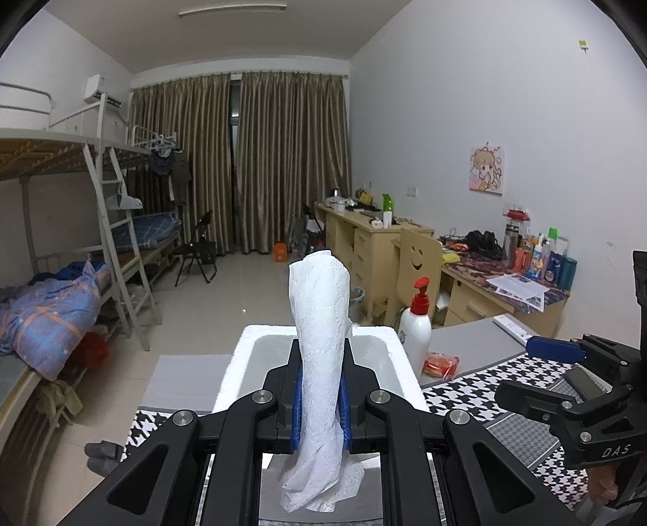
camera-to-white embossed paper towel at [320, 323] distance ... 0.3 feet
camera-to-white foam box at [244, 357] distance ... 0.8 feet
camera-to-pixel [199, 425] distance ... 0.2 feet
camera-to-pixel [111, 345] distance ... 4.7 feet
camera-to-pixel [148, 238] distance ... 8.3 feet
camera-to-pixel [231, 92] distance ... 9.9 feet
